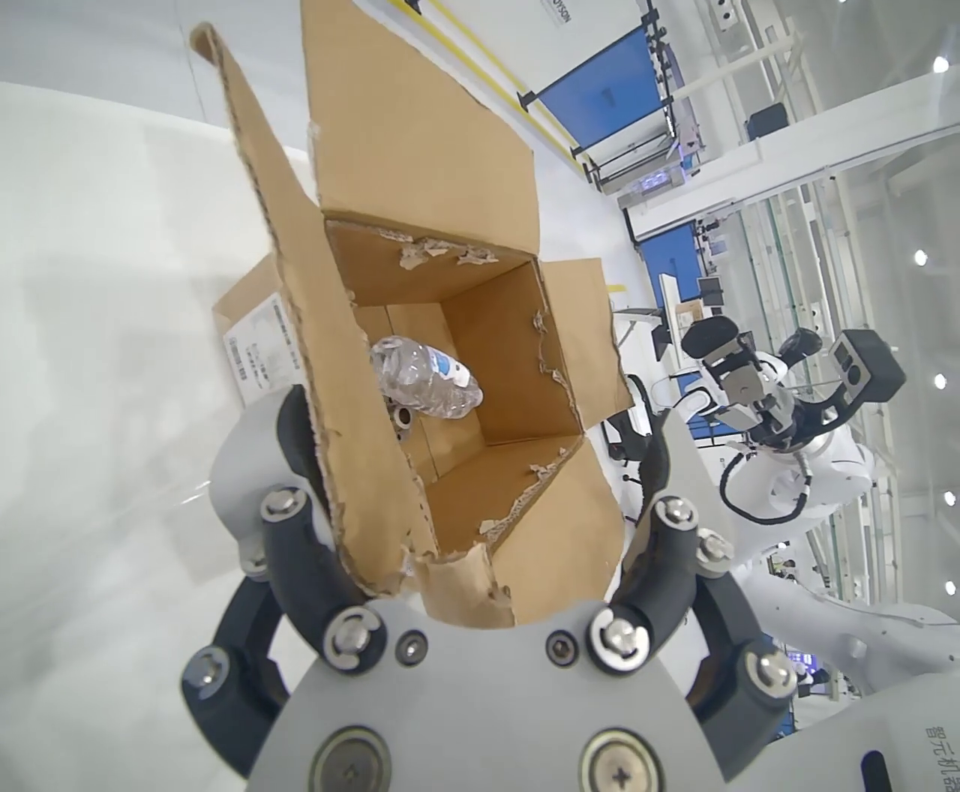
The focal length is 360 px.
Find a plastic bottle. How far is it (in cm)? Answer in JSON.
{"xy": [421, 378], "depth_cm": 37.0}
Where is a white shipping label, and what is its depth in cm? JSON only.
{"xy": [261, 342], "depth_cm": 23.7}
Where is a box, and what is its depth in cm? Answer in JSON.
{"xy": [421, 238], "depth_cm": 27.1}
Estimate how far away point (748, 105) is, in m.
4.37
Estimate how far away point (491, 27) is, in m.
2.06
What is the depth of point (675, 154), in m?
3.87
